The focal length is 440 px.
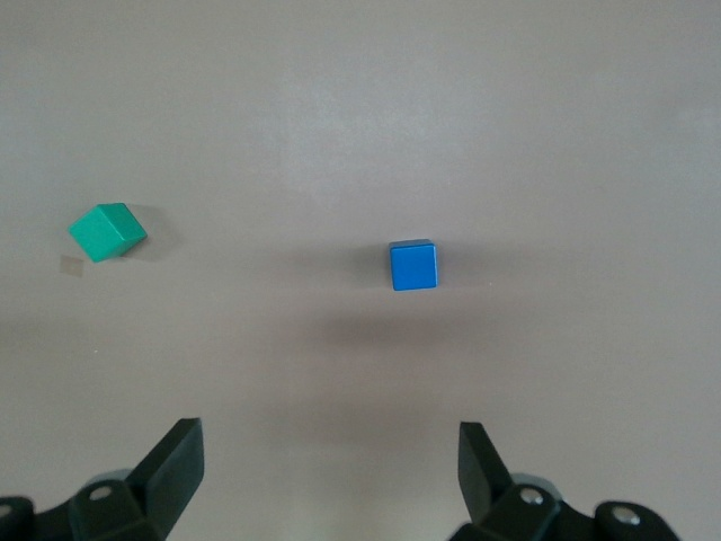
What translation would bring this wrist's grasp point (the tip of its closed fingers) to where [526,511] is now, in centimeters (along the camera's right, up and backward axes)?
(4.8, 0.5, 6.4)

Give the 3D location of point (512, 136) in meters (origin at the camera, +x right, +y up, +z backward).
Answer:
(0.171, 0.156, -0.499)

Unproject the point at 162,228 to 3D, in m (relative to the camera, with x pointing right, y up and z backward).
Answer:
(-0.247, 0.054, -0.535)

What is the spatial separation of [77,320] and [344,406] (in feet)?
1.204

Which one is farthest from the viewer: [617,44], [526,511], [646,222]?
[646,222]

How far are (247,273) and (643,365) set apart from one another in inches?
20.27

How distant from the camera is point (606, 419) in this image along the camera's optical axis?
56.7 centimetres

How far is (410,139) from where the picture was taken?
503mm

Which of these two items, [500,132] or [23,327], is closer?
[500,132]

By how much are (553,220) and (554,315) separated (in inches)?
4.64

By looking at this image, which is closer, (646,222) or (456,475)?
(646,222)

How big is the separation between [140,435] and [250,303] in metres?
0.253

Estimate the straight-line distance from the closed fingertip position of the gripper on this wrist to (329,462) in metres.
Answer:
0.476

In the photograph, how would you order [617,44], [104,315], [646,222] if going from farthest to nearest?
[104,315] → [646,222] → [617,44]

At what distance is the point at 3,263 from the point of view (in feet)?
1.809

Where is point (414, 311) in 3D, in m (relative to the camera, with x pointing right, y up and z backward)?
(0.063, -0.049, -0.545)

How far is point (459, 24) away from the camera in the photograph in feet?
1.563

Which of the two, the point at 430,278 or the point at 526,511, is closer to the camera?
the point at 526,511

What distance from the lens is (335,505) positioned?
608 millimetres

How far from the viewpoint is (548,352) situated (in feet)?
1.806

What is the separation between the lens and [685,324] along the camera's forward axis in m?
0.537

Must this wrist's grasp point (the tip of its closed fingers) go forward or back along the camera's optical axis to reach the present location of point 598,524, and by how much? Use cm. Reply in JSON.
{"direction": "back", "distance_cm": 6.6}

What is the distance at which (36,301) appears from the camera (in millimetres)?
561

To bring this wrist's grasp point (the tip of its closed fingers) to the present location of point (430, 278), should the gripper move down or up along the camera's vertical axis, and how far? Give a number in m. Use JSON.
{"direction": "up", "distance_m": 0.052}

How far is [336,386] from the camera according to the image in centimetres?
57.0

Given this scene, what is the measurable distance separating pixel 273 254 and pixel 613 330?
434mm

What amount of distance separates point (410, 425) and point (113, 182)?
48.5 centimetres
